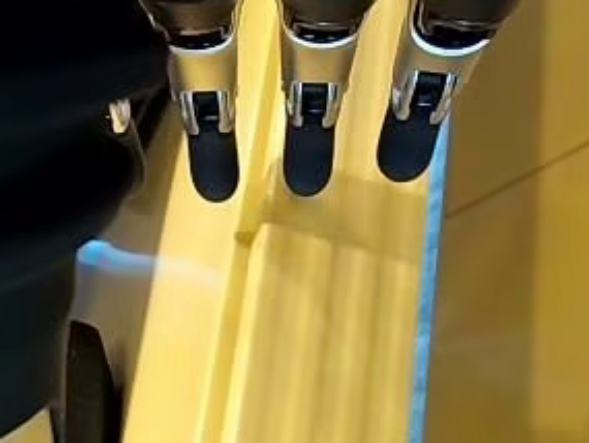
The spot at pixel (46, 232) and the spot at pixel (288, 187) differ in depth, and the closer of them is the spot at pixel (46, 232).
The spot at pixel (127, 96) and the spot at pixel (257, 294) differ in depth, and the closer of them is the spot at pixel (127, 96).
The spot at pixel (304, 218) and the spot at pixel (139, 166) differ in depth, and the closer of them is the spot at pixel (139, 166).
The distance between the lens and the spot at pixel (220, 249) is 160 mm.
